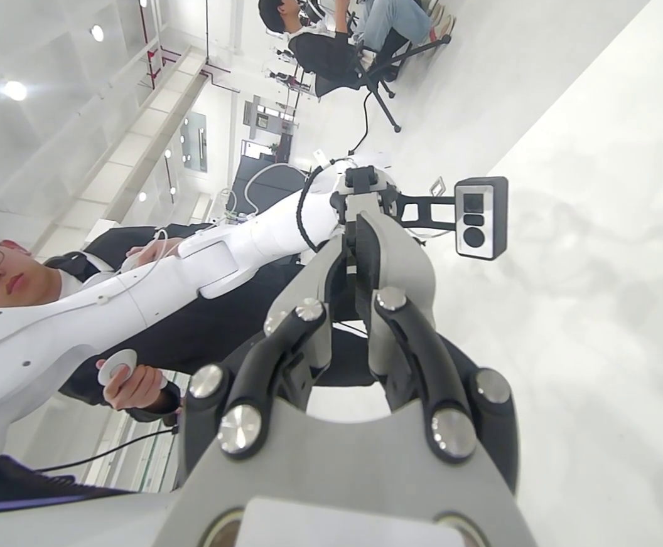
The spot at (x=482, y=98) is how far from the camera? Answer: It's about 125.6 cm away.
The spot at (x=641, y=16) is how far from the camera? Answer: It's about 20.6 cm away.
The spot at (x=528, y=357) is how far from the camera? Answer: It's about 29.7 cm away.
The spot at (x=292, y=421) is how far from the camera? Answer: It's about 6.8 cm away.
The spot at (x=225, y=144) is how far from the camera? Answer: It's about 567.4 cm away.
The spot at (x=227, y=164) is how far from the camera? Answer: It's about 576.3 cm away.
